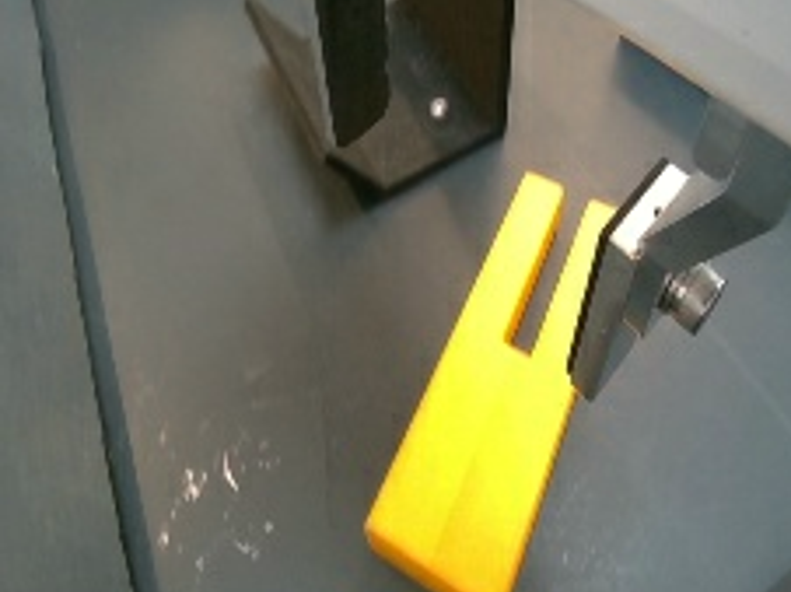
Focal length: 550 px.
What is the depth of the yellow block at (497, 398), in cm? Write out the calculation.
Real span ~ 5.3 cm
Endpoints: (434, 377), (566, 421)
Span in the image = sqrt((566 - 434)**2 + (421 - 377)**2) = 139 px
Distance = focal length * real span / span in the image = 550 * 5.3 / 139 = 21.0 cm
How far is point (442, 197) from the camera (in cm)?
28.9
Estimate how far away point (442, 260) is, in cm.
27.0
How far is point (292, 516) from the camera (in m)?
0.214
